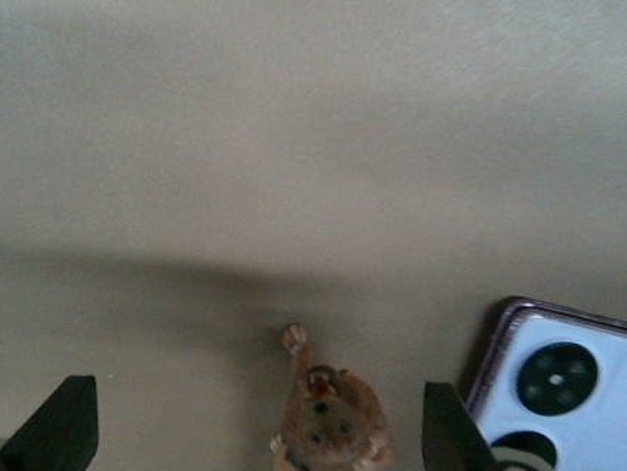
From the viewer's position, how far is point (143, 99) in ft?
0.607

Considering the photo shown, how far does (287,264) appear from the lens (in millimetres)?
207

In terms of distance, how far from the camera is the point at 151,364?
0.715 feet

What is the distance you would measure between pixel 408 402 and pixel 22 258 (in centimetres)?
16.0

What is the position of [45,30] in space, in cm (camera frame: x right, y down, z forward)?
(-8.9, -6.8, 17.6)

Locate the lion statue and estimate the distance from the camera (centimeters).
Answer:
(324,448), 15.6 centimeters

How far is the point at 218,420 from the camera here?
22.8 cm

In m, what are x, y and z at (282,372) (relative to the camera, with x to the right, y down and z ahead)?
(-0.012, 0.054, 0.222)

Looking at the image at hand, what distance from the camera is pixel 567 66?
189 mm

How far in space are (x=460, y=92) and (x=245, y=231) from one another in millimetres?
90

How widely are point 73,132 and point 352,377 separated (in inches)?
4.89

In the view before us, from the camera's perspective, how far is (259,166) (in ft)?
0.639

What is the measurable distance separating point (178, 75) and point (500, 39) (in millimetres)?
109

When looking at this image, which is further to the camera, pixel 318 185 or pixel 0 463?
pixel 318 185

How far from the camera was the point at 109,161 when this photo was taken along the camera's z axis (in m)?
0.191

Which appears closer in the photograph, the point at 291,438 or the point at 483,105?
the point at 291,438

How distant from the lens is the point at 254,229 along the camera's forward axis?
0.202 metres

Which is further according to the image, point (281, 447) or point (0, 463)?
point (281, 447)
